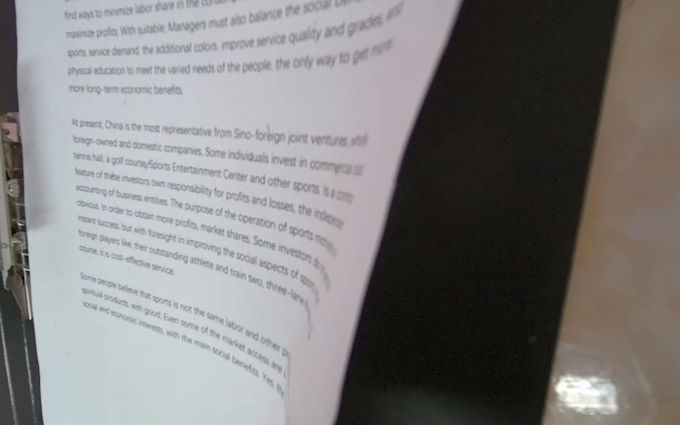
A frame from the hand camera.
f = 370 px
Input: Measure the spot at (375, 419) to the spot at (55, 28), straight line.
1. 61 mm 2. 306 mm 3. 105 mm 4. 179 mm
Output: 4
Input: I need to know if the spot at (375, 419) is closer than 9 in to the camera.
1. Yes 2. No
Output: 1
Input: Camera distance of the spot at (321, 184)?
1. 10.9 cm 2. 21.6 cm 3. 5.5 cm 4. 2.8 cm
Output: 1
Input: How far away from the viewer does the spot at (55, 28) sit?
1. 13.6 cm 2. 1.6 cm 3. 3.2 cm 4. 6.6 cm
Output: 1
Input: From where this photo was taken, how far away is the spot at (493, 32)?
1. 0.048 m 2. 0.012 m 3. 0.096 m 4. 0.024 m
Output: 3
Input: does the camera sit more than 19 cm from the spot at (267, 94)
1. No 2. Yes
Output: 1
